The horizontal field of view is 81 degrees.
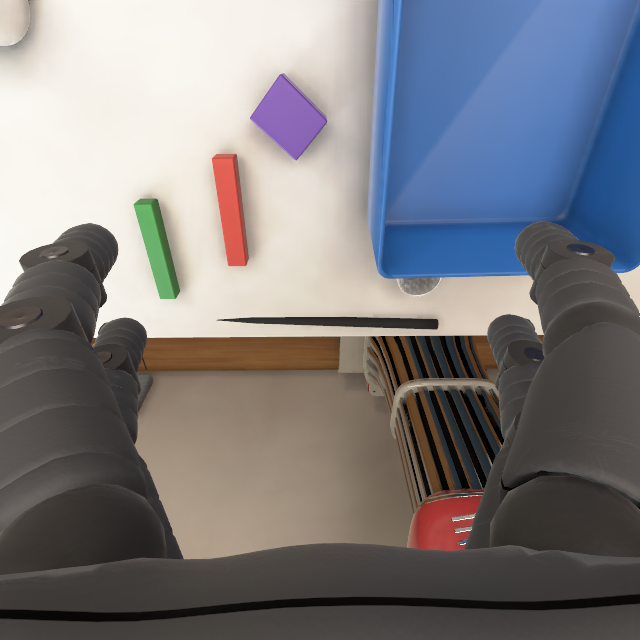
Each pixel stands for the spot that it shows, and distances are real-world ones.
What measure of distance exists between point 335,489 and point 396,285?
0.857m

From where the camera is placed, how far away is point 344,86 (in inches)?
15.23

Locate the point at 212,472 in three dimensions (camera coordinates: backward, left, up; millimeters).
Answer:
(-1203, 347, -492)

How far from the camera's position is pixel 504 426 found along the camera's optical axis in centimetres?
10.7

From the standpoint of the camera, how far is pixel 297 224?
0.470 metres

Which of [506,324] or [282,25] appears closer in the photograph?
[506,324]

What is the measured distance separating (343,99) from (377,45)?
5.7cm

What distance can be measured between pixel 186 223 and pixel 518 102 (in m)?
0.397

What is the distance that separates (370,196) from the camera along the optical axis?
1.372 ft

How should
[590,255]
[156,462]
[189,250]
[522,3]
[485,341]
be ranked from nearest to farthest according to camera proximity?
1. [590,255]
2. [522,3]
3. [189,250]
4. [156,462]
5. [485,341]

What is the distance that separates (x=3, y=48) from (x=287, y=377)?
1314mm

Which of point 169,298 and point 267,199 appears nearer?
point 267,199

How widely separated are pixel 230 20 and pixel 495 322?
38.7cm

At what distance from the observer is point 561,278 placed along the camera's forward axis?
0.092m

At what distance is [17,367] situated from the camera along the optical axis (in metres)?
0.060

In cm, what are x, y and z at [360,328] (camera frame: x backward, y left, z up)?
(-56.4, -6.1, -1.3)

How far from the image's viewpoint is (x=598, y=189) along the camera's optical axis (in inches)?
16.07

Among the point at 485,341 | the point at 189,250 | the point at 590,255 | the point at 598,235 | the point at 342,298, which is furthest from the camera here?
the point at 485,341

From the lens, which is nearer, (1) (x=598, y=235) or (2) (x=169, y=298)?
(1) (x=598, y=235)

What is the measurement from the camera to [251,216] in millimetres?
464

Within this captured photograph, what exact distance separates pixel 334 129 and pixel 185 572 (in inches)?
17.37

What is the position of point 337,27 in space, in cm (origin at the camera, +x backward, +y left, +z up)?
(-35.9, -1.7, 28.2)

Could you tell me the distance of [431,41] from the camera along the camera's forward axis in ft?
1.181
